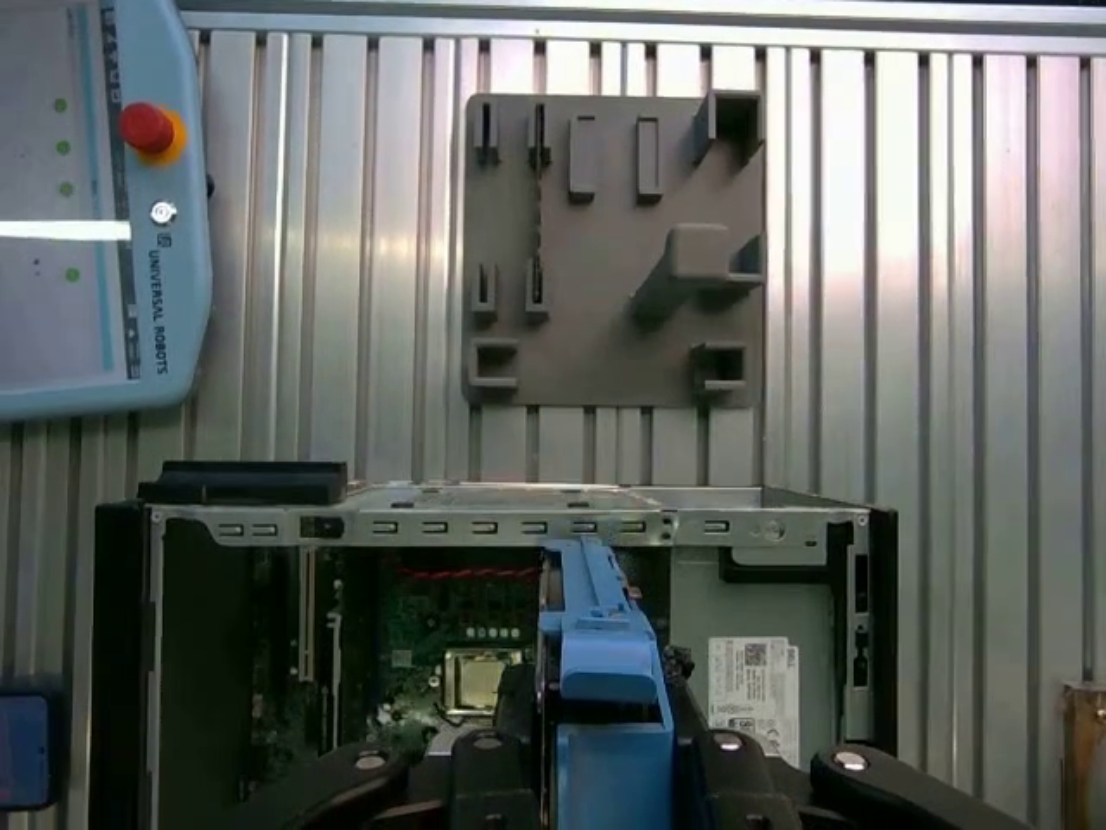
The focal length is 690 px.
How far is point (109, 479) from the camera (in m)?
0.469
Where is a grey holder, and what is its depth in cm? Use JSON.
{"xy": [616, 208], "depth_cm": 47.1}
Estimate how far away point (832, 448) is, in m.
0.480
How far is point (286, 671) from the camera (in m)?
0.451
